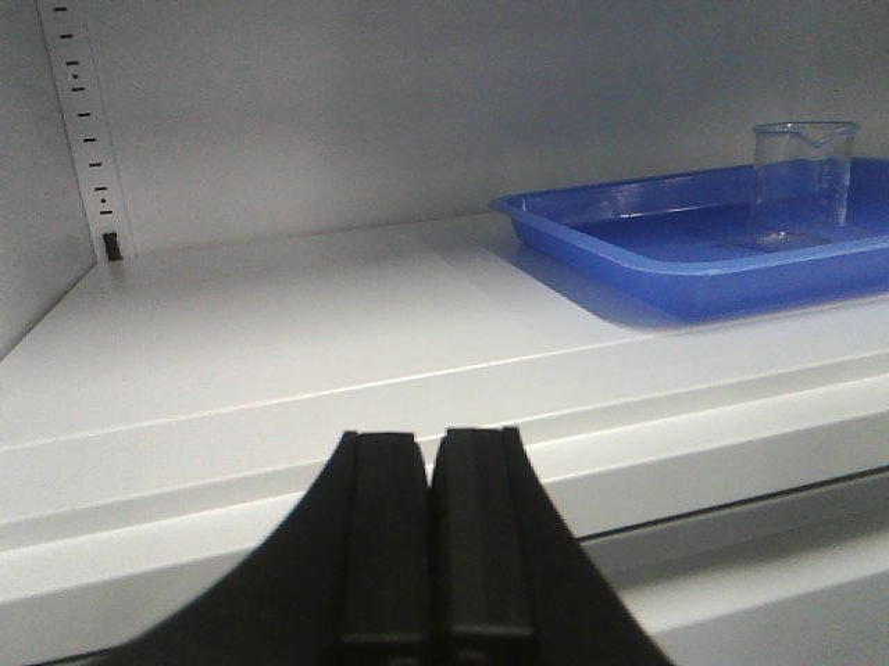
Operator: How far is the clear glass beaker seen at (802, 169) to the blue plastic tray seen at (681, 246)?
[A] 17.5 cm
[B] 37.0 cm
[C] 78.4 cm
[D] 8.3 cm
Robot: [D] 8.3 cm
